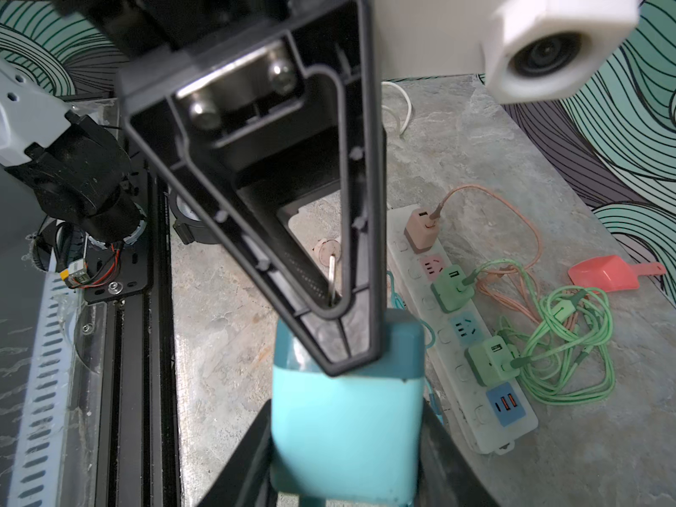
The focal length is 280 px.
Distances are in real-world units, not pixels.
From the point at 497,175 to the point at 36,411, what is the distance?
0.717 metres

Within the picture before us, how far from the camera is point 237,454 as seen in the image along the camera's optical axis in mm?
70

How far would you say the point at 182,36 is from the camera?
65 mm

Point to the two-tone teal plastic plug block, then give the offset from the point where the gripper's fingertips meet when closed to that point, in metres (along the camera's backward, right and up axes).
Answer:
[348,408], offset (0.021, 0.002, 0.012)

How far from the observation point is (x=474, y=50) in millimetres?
89

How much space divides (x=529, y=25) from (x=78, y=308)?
472 millimetres

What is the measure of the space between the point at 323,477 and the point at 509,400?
0.328 metres

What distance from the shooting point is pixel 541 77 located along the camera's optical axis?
0.290ft

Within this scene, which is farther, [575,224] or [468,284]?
[575,224]

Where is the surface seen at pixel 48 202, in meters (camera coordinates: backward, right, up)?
(-0.298, -0.297, 0.049)

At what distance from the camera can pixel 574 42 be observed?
8.0 centimetres

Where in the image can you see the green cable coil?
[562,351]

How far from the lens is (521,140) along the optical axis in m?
0.593

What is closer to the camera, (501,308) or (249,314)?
(249,314)

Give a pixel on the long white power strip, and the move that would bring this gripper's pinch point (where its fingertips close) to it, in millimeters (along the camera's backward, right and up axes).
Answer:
(470,421), offset (-210, 142, -120)

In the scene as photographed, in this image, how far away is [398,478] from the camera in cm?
7.4

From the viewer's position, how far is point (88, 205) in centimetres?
31.0

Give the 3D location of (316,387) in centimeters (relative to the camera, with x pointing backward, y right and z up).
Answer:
(-7.4, -0.5, -3.2)

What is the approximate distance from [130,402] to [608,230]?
2.550 ft

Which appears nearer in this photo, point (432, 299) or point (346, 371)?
point (346, 371)
